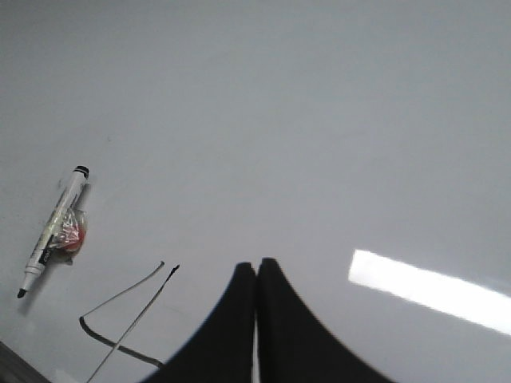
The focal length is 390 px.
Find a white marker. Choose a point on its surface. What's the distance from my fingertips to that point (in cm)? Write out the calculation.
Where the fingertips would meet: pixel (260, 289), depth ≈ 11.7 cm
White marker: pixel (40, 257), depth ≈ 35.6 cm
Forward = object depth − fingertip depth = 35.6 − 11.7 = 23.9 cm
Right of the fingertips ≈ -19.8 cm
Down from the fingertips ≈ 3.5 cm
Total distance = √(forward² + right² + down²) = √(23.9² + (-19.8)² + 3.5²) = 31.2 cm
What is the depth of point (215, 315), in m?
0.084
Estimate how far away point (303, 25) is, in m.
0.504
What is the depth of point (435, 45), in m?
0.425
